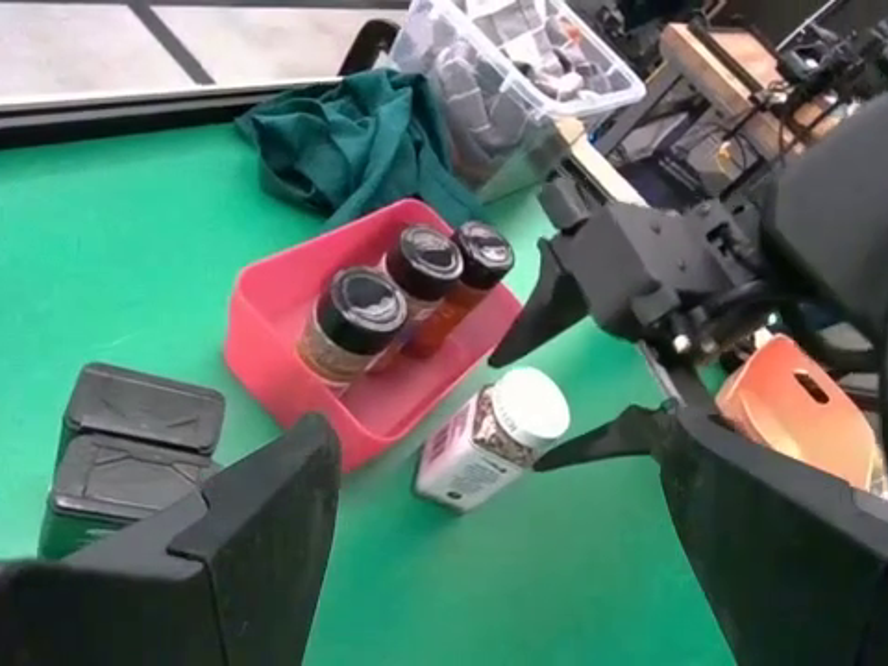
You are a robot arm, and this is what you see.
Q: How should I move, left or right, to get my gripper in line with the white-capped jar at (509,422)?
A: right
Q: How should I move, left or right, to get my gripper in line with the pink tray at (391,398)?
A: left
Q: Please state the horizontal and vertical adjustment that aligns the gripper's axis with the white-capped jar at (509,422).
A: 0.023 metres to the right / 0.093 metres down
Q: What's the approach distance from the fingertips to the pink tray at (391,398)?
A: about 0.282 metres
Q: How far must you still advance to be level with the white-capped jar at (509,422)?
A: about 0.185 metres
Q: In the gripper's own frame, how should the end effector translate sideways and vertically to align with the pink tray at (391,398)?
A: 0.048 metres to the left / 0.126 metres down
